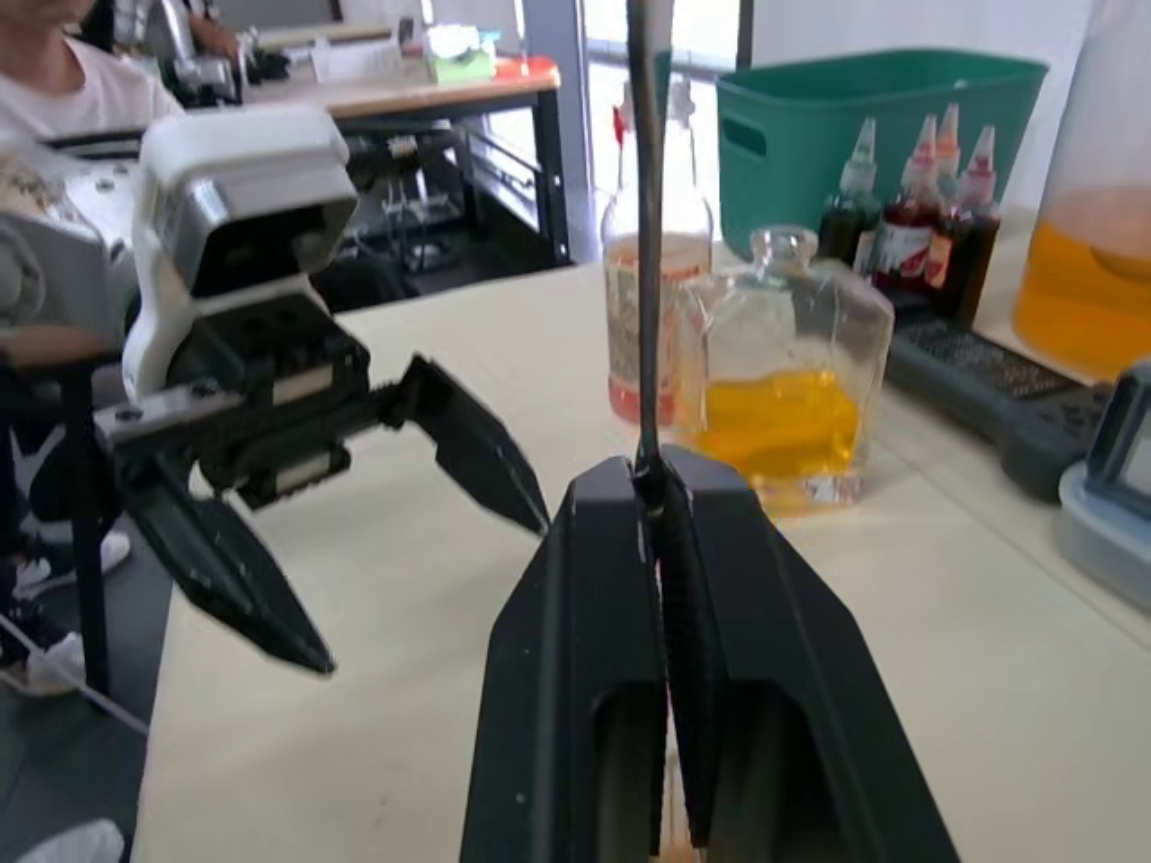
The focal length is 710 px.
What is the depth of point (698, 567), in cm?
6.8
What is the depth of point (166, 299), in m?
0.193
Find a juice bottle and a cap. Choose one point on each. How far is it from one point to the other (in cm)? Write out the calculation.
Juice bottle: at (1085, 297), depth ≈ 43.7 cm
Cap: at (856, 178), depth ≈ 48.6 cm
Difference across the image ≈ 15.4 cm
Depth difference = 48.6 - 43.7 = 4.9 cm
Total distance = √(difference across the image² + depth difference²) = √(15.4² + 4.9²) = 16.2 cm
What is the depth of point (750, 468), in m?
0.357
